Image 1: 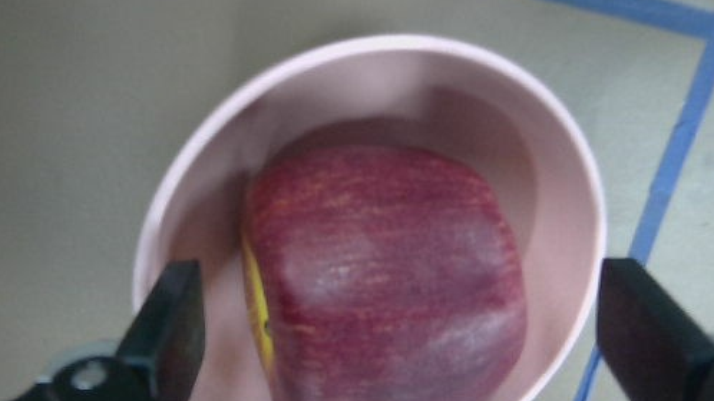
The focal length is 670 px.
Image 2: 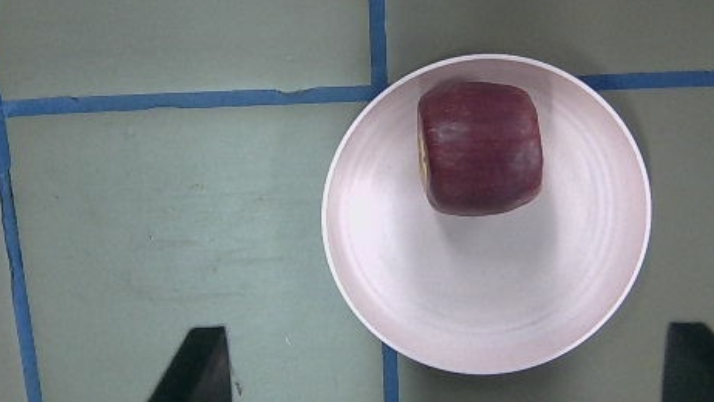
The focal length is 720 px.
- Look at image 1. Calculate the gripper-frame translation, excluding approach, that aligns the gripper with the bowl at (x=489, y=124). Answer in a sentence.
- The offset is 3 cm to the right and 3 cm up.
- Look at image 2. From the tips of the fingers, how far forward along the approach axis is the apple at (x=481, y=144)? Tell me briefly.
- Something like 23 cm.
